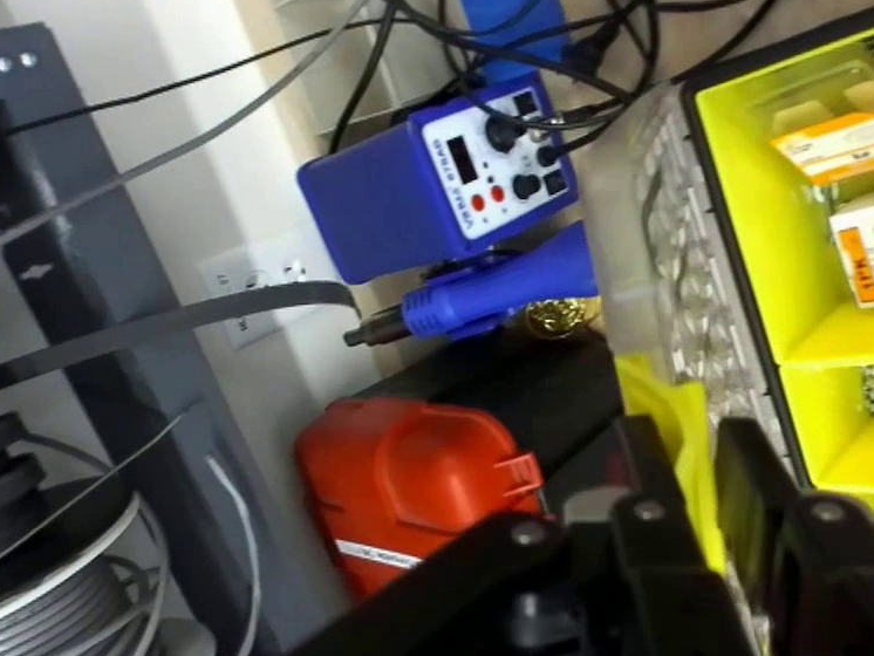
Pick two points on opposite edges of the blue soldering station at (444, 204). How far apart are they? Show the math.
Actual size: about 16.0 cm
Endpoints: (416, 113), (483, 330)
Size in the image = sqrt((483 - 416)^2 + (330 - 113)^2) = 227 px
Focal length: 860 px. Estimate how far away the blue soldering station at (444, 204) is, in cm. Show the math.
Depth = focal length * actual size / size in the image = 860 * 16.0 / 227 = 60.6 cm
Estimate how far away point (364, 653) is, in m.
0.095
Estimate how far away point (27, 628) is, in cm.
49.0
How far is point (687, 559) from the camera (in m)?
0.113
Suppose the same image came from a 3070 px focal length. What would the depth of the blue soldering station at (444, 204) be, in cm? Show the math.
Depth = focal length * actual size / size in the image = 3070 * 16.0 / 227 = 216.4 cm
